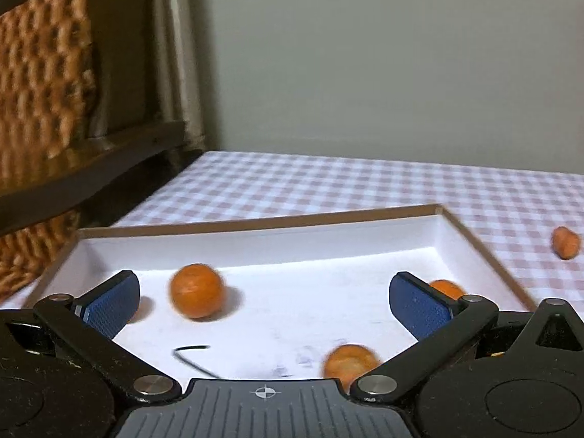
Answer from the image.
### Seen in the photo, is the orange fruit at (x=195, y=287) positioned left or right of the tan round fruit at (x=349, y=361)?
left

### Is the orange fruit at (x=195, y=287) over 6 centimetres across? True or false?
false

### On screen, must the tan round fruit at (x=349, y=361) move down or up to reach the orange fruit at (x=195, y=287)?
up

